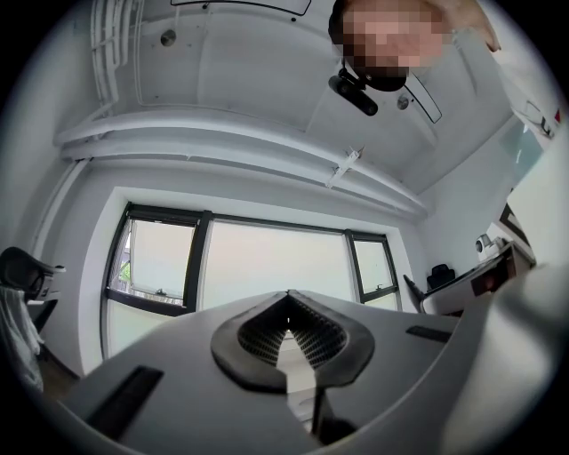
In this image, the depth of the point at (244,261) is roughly 1.17 metres.
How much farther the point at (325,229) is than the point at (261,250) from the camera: 0.32 metres.
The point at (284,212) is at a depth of 1.25 metres.
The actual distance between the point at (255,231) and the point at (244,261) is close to 0.33 metres.
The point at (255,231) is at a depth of 1.34 metres.
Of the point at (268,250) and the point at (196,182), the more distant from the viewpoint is the point at (268,250).
